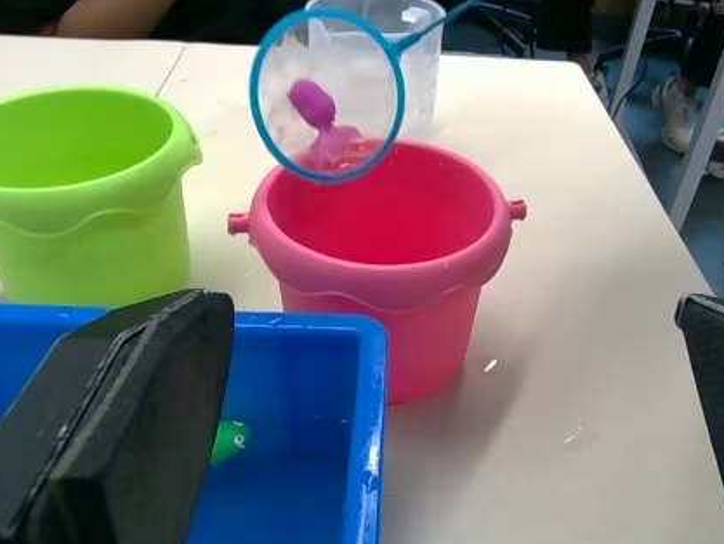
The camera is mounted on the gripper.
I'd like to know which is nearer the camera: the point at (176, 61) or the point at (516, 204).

point at (516, 204)

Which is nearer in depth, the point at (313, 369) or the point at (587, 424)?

point at (313, 369)

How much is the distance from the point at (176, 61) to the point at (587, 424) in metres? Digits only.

0.483

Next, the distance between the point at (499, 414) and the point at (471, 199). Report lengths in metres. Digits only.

0.097

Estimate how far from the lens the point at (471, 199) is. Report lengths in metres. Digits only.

0.297

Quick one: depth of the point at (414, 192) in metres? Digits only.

0.320

